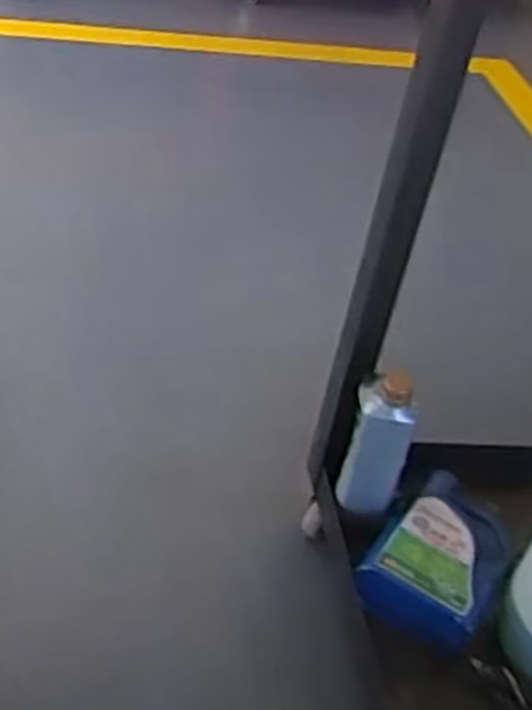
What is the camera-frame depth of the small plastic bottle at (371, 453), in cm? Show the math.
Opposite edges: (396, 372), (361, 517)
Physical size parallel to the image plane ≈ 16.4 cm
Size in the image = √((396 - 361)² + (517 - 372)²) = 149 px
Focal length ≈ 890 px
Distance = focal length · physical size / size in the image = 890 · 16.4 / 149 = 98.0 cm
